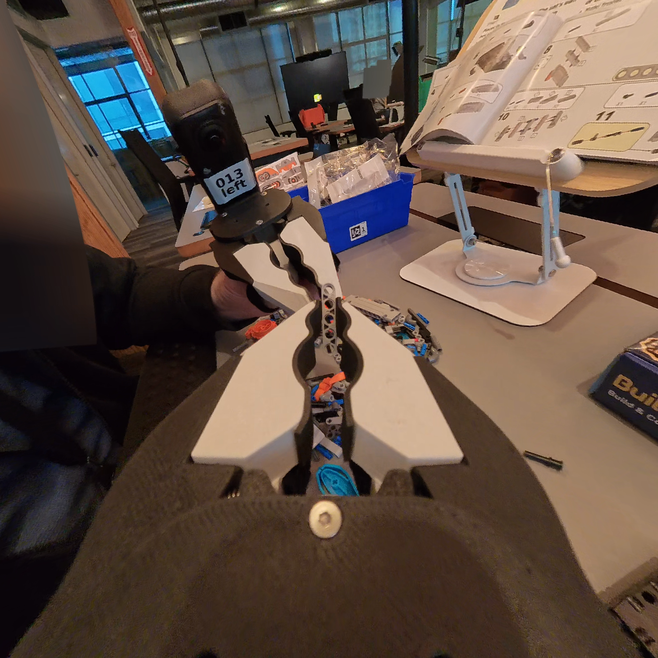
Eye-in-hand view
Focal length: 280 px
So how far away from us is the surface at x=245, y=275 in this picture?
Roughly 19.8cm.
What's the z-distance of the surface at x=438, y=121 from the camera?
Roughly 33.4cm.
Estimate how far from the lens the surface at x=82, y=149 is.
Roughly 383.8cm.
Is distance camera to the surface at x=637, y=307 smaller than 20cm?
No.
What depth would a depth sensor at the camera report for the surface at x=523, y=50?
Roughly 28.3cm.
